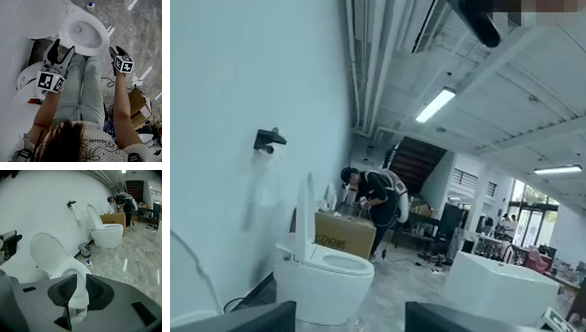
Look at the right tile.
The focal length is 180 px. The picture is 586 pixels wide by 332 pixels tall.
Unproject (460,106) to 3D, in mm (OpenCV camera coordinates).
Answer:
(1466, -1092, 3329)

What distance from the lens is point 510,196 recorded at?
4.852 meters

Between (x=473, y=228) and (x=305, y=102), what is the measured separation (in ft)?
16.240

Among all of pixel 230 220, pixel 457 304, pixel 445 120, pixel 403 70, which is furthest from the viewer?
pixel 445 120

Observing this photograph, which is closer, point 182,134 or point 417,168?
point 182,134

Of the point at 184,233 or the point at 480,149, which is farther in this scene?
the point at 480,149

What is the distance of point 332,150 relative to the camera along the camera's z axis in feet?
9.357

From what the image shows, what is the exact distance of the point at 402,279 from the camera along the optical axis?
6.998 ft

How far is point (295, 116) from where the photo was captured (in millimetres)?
1239

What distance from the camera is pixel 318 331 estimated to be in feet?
2.655

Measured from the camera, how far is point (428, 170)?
5.286 meters

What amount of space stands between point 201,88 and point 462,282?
2.673 m

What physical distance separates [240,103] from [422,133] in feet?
14.767

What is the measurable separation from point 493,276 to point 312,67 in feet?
7.994

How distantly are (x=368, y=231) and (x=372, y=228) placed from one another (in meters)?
0.043

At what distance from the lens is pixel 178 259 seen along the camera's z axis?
170mm

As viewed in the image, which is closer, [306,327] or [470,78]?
[306,327]

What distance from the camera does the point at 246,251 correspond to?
2.653 ft

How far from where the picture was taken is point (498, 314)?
58.86 inches

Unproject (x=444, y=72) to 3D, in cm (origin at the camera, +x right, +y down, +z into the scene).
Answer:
(95.9, -136.1, 264.8)

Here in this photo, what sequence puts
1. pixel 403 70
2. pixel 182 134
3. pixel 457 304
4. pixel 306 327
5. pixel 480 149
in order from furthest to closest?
pixel 480 149, pixel 403 70, pixel 457 304, pixel 306 327, pixel 182 134

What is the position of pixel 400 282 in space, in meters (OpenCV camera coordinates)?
(0.328, 1.427, 2.006)

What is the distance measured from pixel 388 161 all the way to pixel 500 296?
160.72 inches
